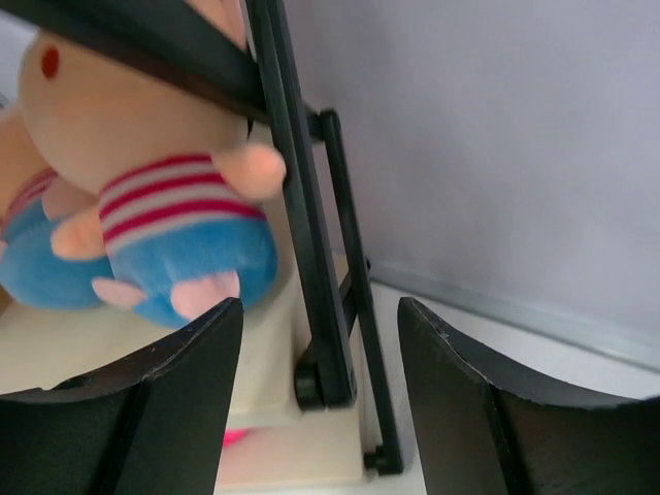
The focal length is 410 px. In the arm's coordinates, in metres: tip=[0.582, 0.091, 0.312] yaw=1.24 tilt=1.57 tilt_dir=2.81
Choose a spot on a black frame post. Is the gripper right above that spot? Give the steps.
Black frame post: pixel (309, 259)
Where the gripper would land: (343, 355)
Gap right in the picture ≈ -0.007 m
Gap up in the picture ≈ 0.028 m
Picture right, in the arm's axes = (cos(yaw), sin(yaw)) = (cos(1.24), sin(1.24)) = (0.325, 0.946)
Picture up, in the arm's axes = (-sin(yaw), cos(yaw)) = (-0.946, 0.325)
Move = gap right × picture right + gap up × picture up = -0.007 × (0.325, 0.946) + 0.028 × (-0.946, 0.325) = (-0.029, 0.002) m
Target = tip + move = (0.582, 0.091) + (-0.029, 0.002) = (0.553, 0.093) m
Distance to move = √((-0.029)² + 0.002²) = 0.029 m
Lined up (within 0.02 m)? 0.029 ≥ 0.02, so no
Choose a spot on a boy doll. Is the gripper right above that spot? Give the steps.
Boy doll: pixel (165, 218)
Where the gripper would land: (343, 355)
Gap right in the picture ≈ -0.064 m
Gap up in the picture ≈ 0.041 m
Picture right, in the arm's axes = (cos(yaw), sin(yaw)) = (cos(1.24), sin(1.24)) = (0.325, 0.946)
Picture up, in the arm's axes = (-sin(yaw), cos(yaw)) = (-0.946, 0.325)
Move = gap right × picture right + gap up × picture up = -0.064 × (0.325, 0.946) + 0.041 × (-0.946, 0.325) = (-0.060, -0.047) m
Target = tip + move = (0.582, 0.091) + (-0.060, -0.047) = (0.522, 0.044) m
Distance to move = √((-0.060)² + (-0.047)²) = 0.076 m
Lined up (within 0.02 m)? 0.076 ≥ 0.02, so no
